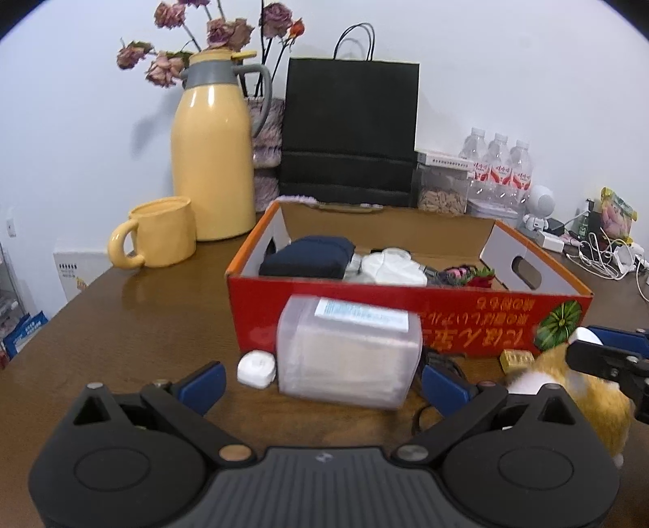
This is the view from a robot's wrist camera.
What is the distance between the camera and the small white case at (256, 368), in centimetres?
20.7cm.
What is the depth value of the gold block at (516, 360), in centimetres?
21.3cm.
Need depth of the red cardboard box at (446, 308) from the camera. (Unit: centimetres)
20.3cm.
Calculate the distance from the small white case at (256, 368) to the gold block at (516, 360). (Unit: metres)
0.211m.
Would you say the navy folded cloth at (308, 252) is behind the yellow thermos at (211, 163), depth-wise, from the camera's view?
No.
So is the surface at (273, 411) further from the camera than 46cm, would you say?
No.
